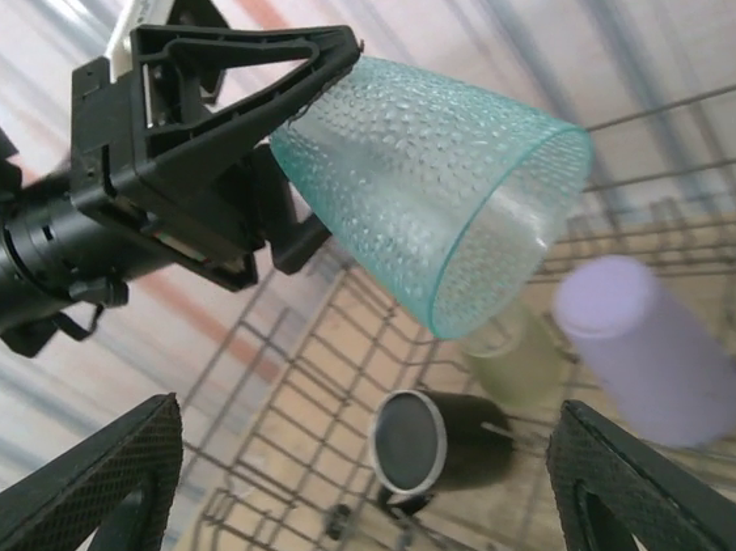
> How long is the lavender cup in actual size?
Around 146 mm.
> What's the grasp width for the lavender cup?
Around 71 mm.
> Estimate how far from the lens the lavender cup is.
Around 299 mm.
